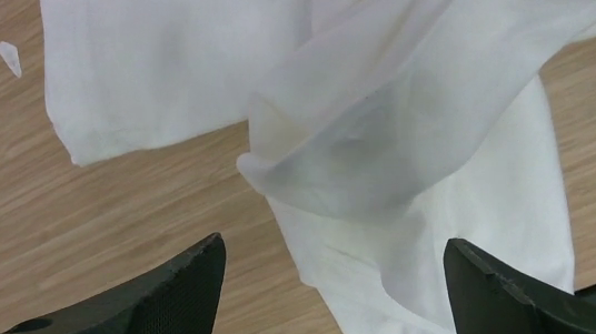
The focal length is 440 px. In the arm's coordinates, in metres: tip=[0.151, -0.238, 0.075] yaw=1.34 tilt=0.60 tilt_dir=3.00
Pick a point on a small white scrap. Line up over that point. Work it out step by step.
Small white scrap: at (7, 49)
Spot straight below the gripper: (347, 196)
Gap right in the picture ≈ -0.158 m
Gap up in the picture ≈ 0.069 m
Picture right, in the arm's axes = (cos(yaw), sin(yaw)) = (cos(1.34), sin(1.34)) = (0.229, 0.973)
Picture up, in the arm's axes = (-sin(yaw), cos(yaw)) = (-0.973, 0.229)
Move = gap right * picture right + gap up * picture up = -0.158 * (0.229, 0.973) + 0.069 * (-0.973, 0.229) = (-0.103, -0.138) m
Goal = tip + move = (0.151, -0.238) + (-0.103, -0.138) = (0.048, -0.376) m
Distance to move = sqrt((-0.103)^2 + (-0.138)^2) = 0.172 m
Lined up already (within 0.02 m)? 0.172 >= 0.02, so no
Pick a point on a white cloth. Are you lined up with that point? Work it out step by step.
White cloth: at (271, 10)
Spot straight below the gripper: (347, 196)
Gap right in the picture ≈ -0.032 m
Gap up in the picture ≈ 0.084 m
Picture right, in the arm's axes = (cos(yaw), sin(yaw)) = (cos(1.34), sin(1.34)) = (0.229, 0.973)
Picture up, in the arm's axes = (-sin(yaw), cos(yaw)) = (-0.973, 0.229)
Move = gap right * picture right + gap up * picture up = -0.032 * (0.229, 0.973) + 0.084 * (-0.973, 0.229) = (-0.089, -0.012) m
Goal = tip + move = (0.151, -0.238) + (-0.089, -0.012) = (0.062, -0.250) m
Distance to move = sqrt((-0.089)^2 + (-0.012)^2) = 0.090 m
Lined up (within 0.02 m)? 0.090 >= 0.02, so no
